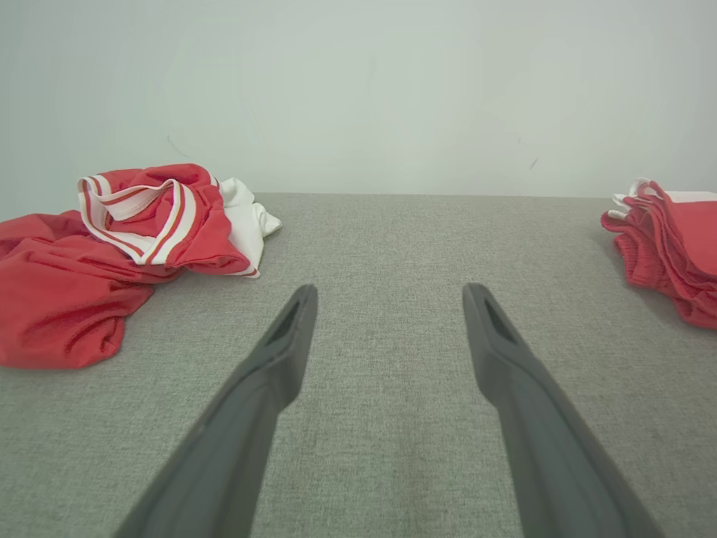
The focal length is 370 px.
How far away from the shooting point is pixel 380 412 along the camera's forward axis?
0.619 ft

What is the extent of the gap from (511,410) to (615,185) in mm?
693

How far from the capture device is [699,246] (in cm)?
23.7

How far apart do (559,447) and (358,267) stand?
0.24m

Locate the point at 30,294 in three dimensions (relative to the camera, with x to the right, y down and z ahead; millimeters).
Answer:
(-194, 15, 218)

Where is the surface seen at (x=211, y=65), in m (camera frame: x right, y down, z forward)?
(-0.215, -0.301, 0.550)

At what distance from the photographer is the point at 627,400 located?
0.18 metres

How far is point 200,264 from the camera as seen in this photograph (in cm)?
26.2

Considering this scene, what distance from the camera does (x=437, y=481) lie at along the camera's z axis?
0.16m

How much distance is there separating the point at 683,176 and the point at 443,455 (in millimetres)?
721

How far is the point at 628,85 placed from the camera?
20.59 inches

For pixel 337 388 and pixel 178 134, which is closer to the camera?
pixel 337 388

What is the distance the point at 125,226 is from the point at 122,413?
0.561 feet

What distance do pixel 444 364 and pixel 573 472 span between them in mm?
159

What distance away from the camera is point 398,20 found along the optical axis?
0.51m

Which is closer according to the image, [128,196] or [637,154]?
[128,196]

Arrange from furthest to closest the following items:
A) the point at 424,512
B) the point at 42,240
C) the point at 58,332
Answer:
the point at 42,240, the point at 58,332, the point at 424,512

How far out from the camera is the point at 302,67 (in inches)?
21.44

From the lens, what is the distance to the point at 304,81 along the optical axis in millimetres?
552

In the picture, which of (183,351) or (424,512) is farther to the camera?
(183,351)

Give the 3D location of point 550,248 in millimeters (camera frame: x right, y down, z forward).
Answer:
(174, -19, 311)

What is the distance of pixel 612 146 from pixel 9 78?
96.6 centimetres

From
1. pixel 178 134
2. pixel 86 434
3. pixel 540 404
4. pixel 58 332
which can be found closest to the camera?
pixel 540 404
